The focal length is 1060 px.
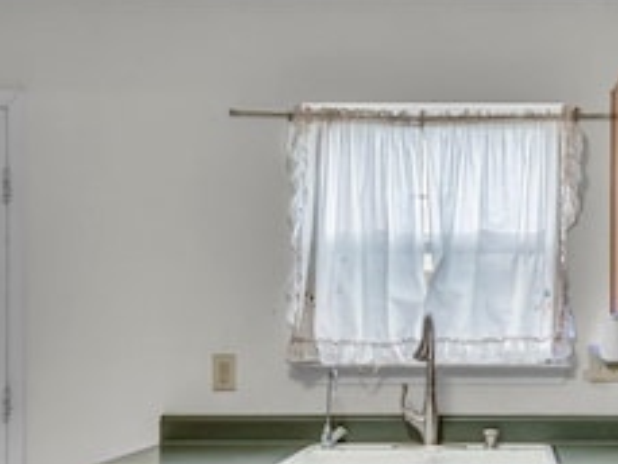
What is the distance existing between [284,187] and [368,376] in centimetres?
65

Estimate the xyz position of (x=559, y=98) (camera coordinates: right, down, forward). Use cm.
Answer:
(78, -42, 329)

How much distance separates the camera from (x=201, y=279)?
3.45m

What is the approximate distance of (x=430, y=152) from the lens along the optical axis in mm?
3306

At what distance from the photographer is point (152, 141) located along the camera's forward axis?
3509 mm

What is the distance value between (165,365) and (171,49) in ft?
3.24

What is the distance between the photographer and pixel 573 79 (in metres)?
3.29

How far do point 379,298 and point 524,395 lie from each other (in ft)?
1.79

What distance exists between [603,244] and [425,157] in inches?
24.3

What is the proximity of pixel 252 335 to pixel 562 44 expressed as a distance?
4.37 ft

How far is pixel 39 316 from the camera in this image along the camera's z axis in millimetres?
3519

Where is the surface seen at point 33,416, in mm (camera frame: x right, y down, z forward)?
(-842, 585, 3493)

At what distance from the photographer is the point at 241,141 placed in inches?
136

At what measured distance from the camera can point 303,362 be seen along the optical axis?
333 cm

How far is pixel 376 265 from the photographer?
331 centimetres

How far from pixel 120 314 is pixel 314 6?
114cm

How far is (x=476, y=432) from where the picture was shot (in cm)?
321

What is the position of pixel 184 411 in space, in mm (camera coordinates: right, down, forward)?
(-379, 564, 3407)
